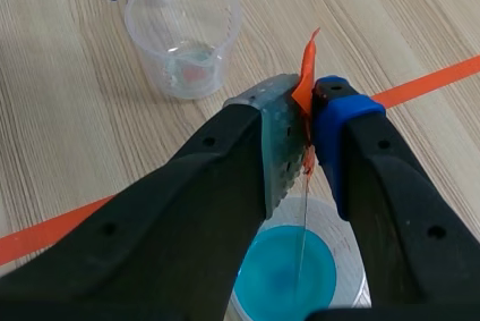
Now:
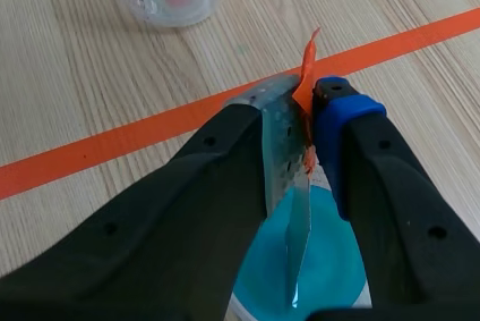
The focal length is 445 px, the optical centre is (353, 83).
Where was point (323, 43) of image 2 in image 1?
hidden
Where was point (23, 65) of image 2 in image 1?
[78, 131]
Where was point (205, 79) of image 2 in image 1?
hidden
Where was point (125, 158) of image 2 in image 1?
hidden
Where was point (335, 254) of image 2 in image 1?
[312, 276]
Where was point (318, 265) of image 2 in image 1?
[300, 284]
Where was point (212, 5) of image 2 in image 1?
[221, 82]
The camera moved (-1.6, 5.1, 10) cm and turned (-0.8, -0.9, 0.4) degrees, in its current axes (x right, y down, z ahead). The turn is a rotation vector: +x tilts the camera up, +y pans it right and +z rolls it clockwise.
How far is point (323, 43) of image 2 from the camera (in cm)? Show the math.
Match in image 1: hidden, so can't triangulate
Depth ≈ 35.7 cm
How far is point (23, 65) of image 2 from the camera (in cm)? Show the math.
Match in image 1: (78, 131)
Lens distortion: too large to triangulate
Depth ≈ 29.1 cm
